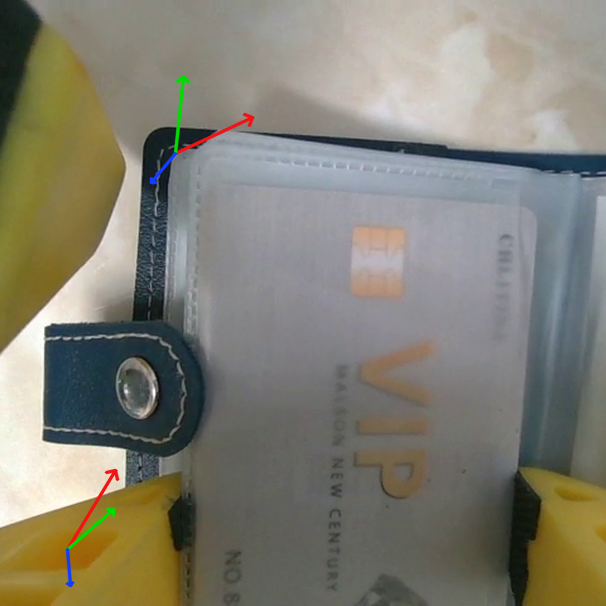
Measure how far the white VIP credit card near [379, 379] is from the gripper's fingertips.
29 millimetres.

